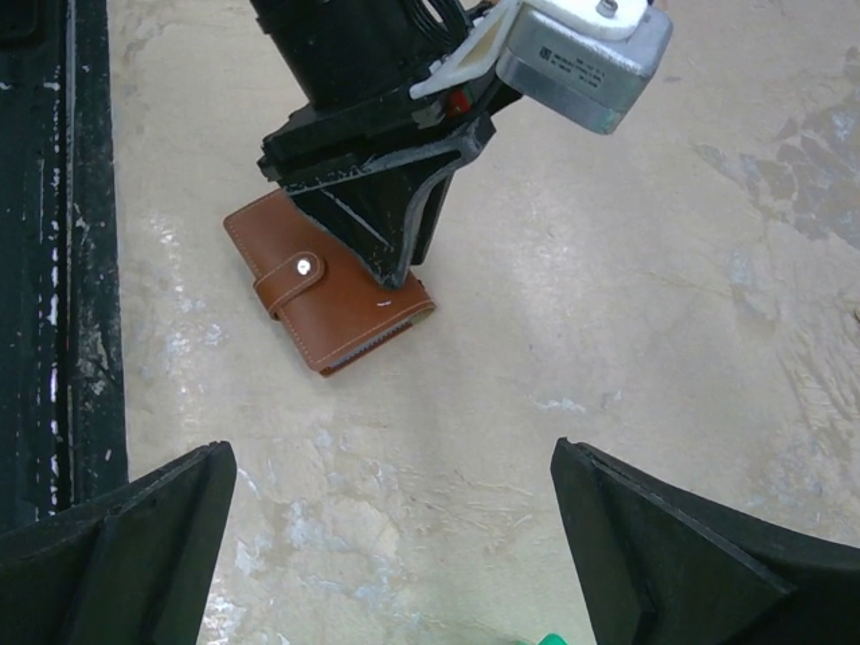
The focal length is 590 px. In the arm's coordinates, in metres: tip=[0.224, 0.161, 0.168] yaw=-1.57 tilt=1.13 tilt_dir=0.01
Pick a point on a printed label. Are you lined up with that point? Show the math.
Printed label: at (566, 65)
Where the gripper would land if it went straight down: (401, 523)
Gap right in the picture ≈ 0.051 m
Gap up in the picture ≈ 0.112 m
Picture right, in the arm's axes = (cos(yaw), sin(yaw)) = (cos(-1.57), sin(-1.57)) = (0.001, -1.000)
Picture up, in the arm's axes = (-sin(yaw), cos(yaw)) = (1.000, 0.001)
Move = gap right × picture right + gap up × picture up = 0.051 × (0.001, -1.000) + 0.112 × (1.000, 0.001) = (0.112, -0.051) m
Target = tip + move = (0.224, 0.161) + (0.112, -0.051) = (0.336, 0.110) m
Distance to move = √(0.112² + (-0.051)²) = 0.123 m
Lined up (within 0.02 m)? 0.123 ≥ 0.02, so no
